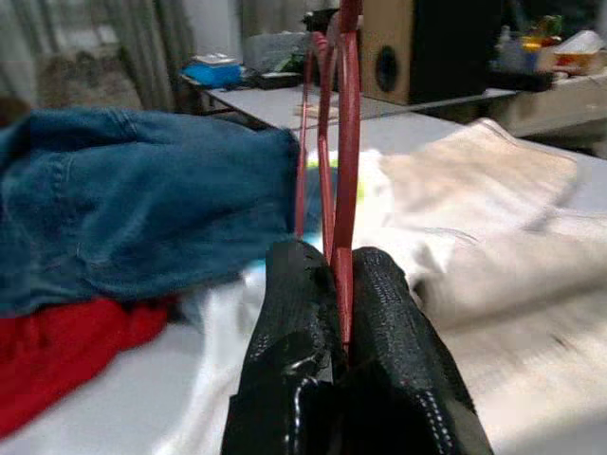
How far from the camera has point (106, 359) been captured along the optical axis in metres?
0.254

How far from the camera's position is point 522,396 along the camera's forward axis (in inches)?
7.84

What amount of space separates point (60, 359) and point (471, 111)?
1034 millimetres

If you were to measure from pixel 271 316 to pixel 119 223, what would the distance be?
21.7 cm

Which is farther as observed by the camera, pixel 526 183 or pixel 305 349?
pixel 526 183

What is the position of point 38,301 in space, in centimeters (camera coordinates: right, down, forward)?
(-19.6, 5.6, 28.4)

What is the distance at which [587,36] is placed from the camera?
1.053 meters

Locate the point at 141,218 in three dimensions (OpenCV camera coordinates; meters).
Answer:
(-0.099, -0.004, 0.237)

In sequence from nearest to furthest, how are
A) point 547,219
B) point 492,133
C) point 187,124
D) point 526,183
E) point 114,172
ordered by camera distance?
point 114,172 → point 187,124 → point 547,219 → point 526,183 → point 492,133

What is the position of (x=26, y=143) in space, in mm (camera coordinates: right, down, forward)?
(-209, -62, 290)

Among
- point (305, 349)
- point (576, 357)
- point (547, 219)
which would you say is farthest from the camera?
point (547, 219)

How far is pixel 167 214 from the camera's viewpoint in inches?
9.17

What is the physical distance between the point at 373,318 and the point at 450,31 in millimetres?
959

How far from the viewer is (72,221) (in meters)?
0.271

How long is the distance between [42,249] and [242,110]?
79.8 centimetres

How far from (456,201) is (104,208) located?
0.326 meters

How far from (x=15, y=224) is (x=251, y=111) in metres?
0.766

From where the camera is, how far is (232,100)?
1147 mm

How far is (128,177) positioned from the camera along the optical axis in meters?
0.253

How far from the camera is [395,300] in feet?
0.224

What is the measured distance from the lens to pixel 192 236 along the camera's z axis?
0.769 ft

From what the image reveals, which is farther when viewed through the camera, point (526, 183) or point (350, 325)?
point (526, 183)

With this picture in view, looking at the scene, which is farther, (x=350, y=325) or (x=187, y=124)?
(x=187, y=124)
